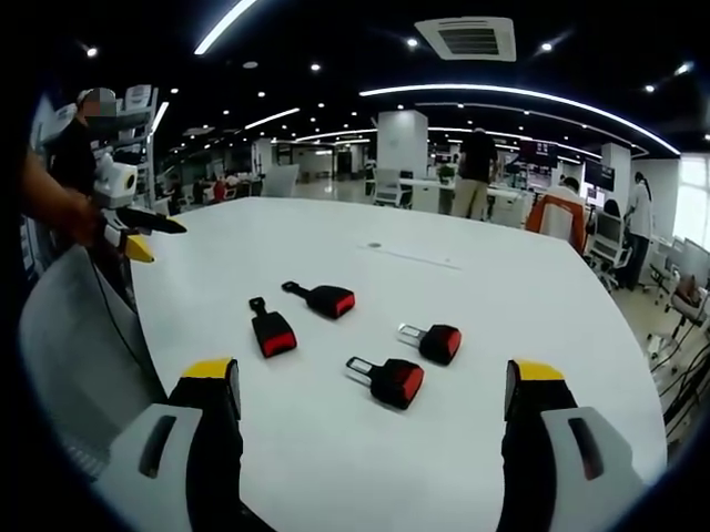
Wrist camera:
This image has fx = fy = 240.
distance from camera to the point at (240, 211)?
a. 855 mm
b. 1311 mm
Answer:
b
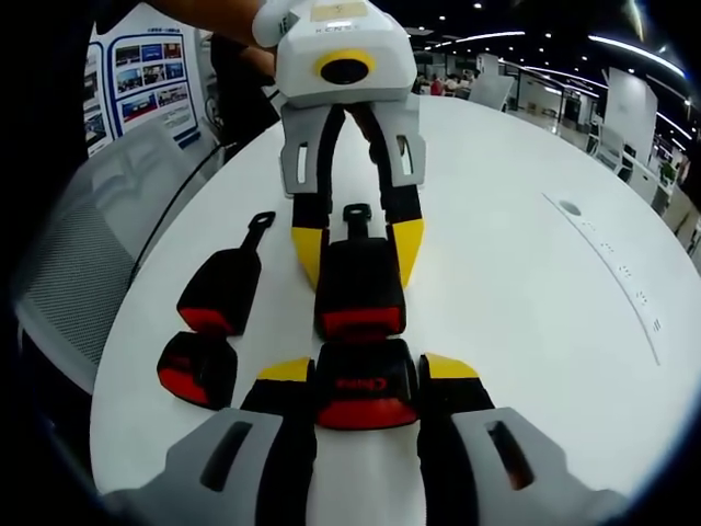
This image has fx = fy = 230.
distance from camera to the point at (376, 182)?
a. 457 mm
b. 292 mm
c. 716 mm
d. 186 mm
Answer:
b
